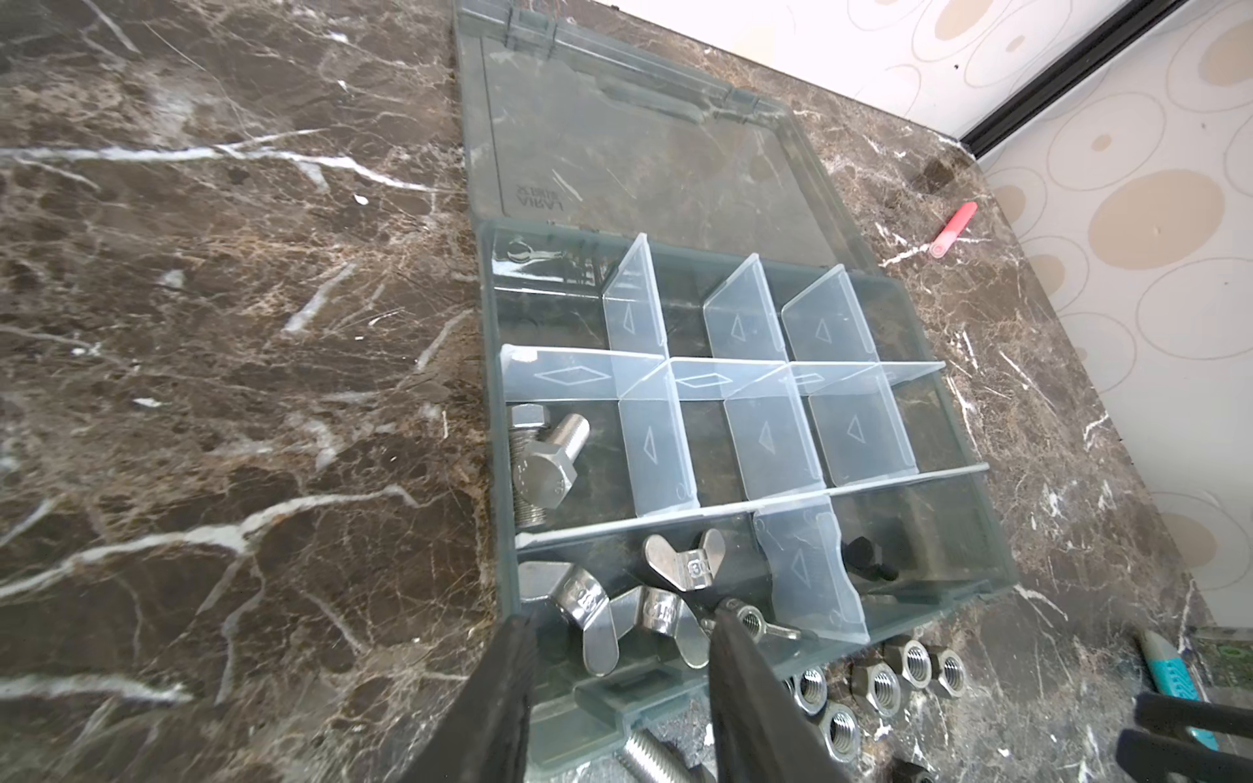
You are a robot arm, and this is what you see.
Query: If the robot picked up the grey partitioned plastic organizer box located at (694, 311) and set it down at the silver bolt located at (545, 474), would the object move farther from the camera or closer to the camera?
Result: closer
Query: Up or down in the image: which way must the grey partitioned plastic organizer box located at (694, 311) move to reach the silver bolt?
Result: down
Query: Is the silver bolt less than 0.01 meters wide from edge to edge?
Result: Nope
